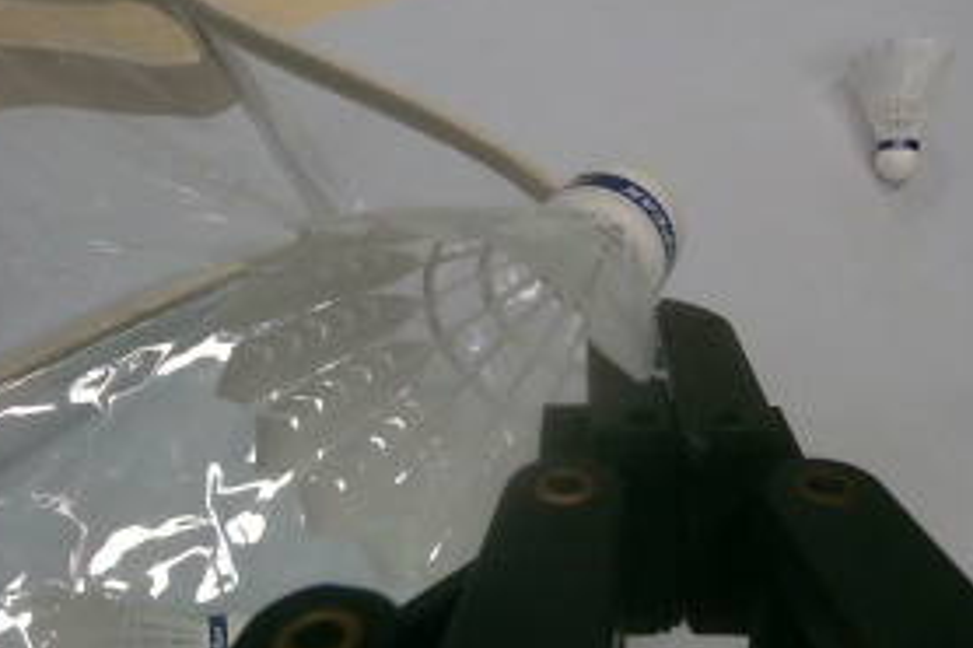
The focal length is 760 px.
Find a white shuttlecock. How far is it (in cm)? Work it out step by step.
Pixel: (901, 68)
Endpoints: (901, 40), (901, 180)
Span in the image = 180 − 40 = 140 px
True span ≈ 8.2 cm
Distance = focal length × true span ÷ span in the image = 760 × 8.2 ÷ 140 = 44.5 cm
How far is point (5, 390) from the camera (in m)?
0.321
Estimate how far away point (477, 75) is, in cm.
43.0
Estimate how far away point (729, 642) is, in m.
0.362
